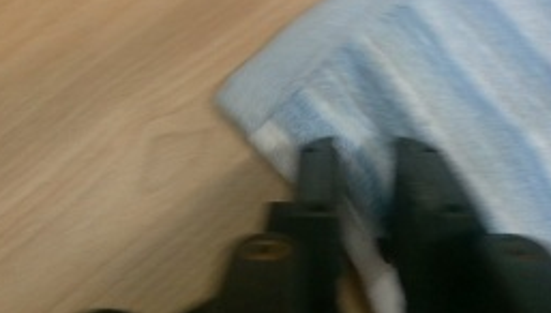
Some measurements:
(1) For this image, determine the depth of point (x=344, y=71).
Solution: 0.099 m from the camera.
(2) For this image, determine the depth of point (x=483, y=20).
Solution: 0.117 m from the camera.
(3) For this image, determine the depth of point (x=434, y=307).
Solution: 0.075 m from the camera.
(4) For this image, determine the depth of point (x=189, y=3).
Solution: 0.123 m from the camera.
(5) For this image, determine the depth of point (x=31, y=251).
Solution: 0.116 m from the camera.
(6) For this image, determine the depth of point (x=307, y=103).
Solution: 0.098 m from the camera.
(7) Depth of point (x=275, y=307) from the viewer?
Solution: Looks like 0.062 m.
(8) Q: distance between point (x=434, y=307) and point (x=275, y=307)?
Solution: It comes to 0.030 m.
